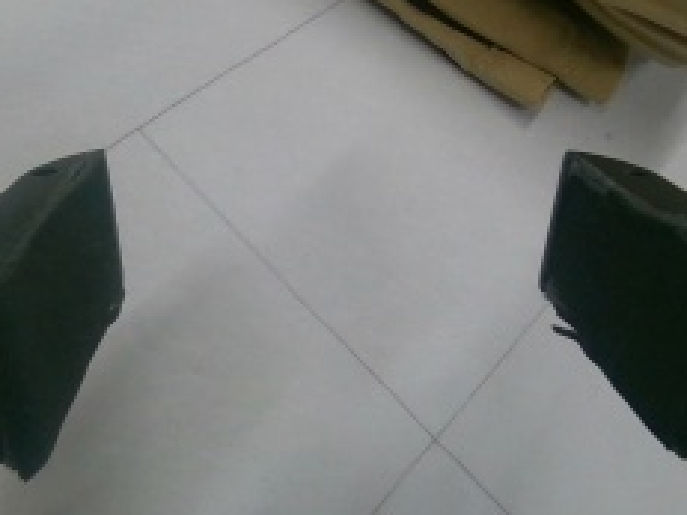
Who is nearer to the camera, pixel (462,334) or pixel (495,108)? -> pixel (462,334)
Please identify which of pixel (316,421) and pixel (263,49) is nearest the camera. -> pixel (316,421)
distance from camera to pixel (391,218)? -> 0.151m
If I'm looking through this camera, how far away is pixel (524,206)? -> 0.163m
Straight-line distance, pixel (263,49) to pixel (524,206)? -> 0.076m
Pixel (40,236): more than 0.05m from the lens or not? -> yes
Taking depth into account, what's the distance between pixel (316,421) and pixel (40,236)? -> 0.069m
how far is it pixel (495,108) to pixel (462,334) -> 0.065m
